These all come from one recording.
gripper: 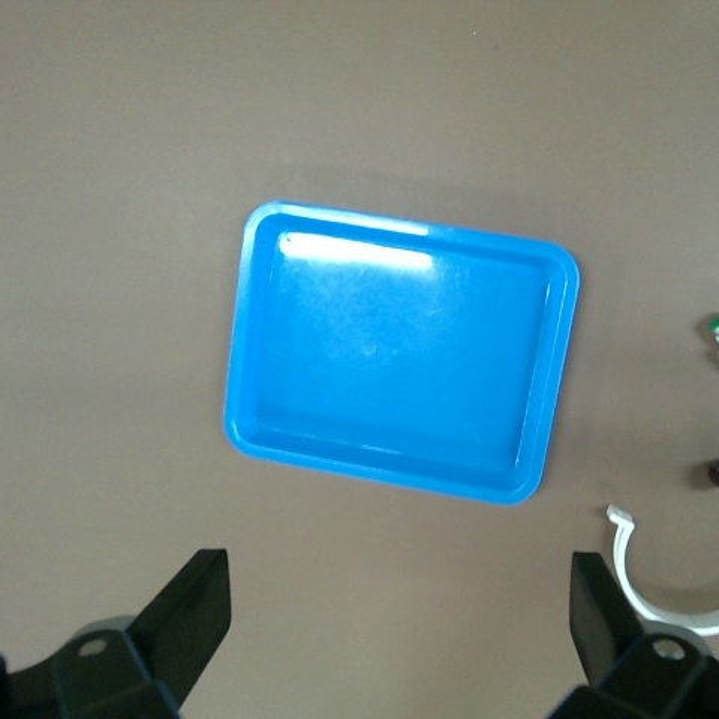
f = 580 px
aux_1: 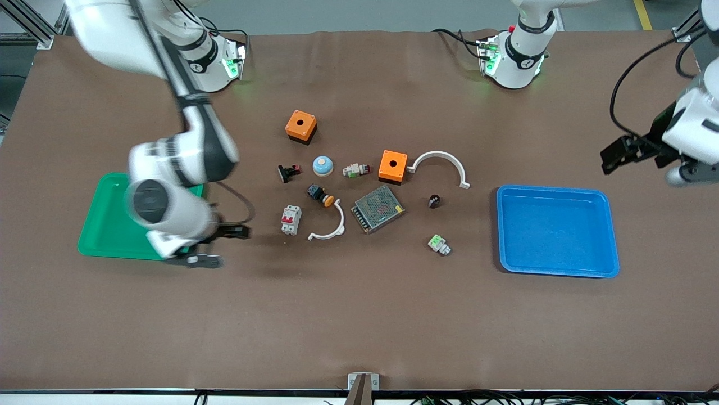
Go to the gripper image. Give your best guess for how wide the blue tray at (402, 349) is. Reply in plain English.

33.7 cm or so.

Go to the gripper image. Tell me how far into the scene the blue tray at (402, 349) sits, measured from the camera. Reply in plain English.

Somewhere near 60.5 cm.

